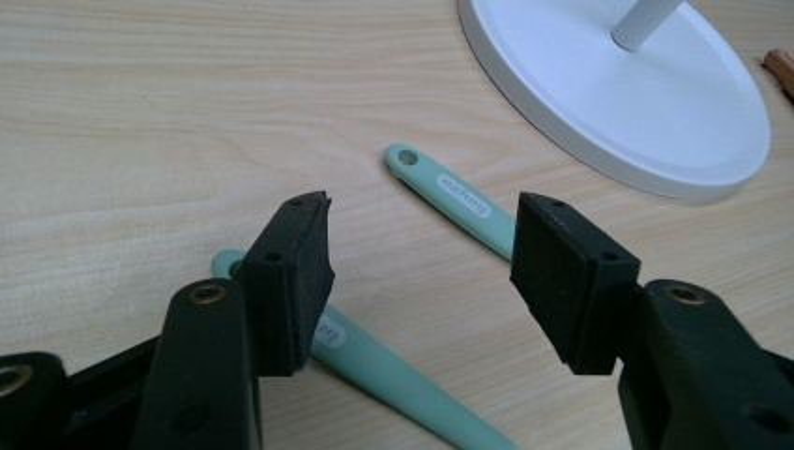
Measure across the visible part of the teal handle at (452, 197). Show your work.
True size ≈ 1.5 cm
Edge pixels: (442, 212), (464, 182)
Size in the image = √((464 - 442)² + (212 - 182)²) = 37 px
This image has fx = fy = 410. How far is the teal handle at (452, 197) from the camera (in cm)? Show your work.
Depth = focal length · true size / size in the image = 410 · 1.5 / 37 = 16.6 cm
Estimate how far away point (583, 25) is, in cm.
24.0
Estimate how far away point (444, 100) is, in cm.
18.9
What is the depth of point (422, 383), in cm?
12.3
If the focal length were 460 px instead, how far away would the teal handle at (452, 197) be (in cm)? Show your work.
Depth = focal length · true size / size in the image = 460 · 1.5 / 37 = 18.6 cm
